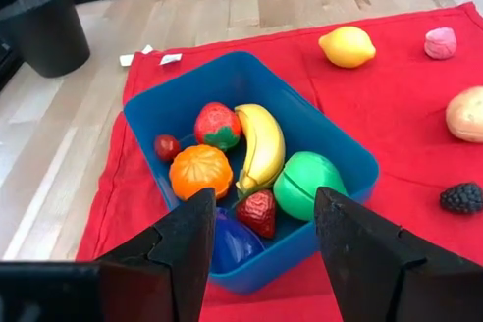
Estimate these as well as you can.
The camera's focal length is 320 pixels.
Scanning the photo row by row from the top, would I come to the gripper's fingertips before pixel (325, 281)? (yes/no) yes
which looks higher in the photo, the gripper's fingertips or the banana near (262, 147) the banana near (262, 147)
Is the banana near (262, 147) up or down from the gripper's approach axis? down
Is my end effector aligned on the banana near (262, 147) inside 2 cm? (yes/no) no
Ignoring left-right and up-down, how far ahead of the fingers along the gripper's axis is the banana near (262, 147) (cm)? roughly 15.2 cm
